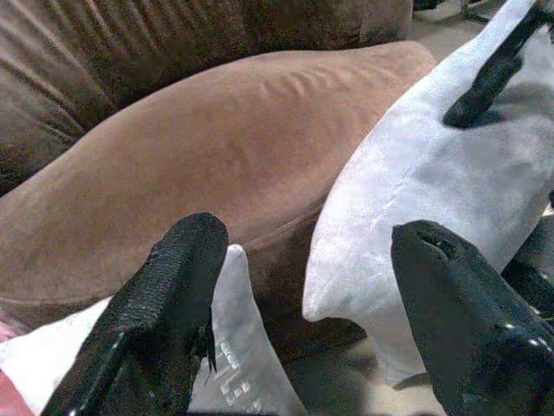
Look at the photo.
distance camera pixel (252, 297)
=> 30.3 centimetres.
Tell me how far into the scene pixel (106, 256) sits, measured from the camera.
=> The camera is 34.1 centimetres from pixel (106, 256).
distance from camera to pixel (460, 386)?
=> Somewhere near 6.9 centimetres.
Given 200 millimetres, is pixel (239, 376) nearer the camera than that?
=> nope
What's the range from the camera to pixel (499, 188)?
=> That's 22.9 centimetres.
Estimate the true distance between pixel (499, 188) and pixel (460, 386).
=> 19.9 centimetres or so.
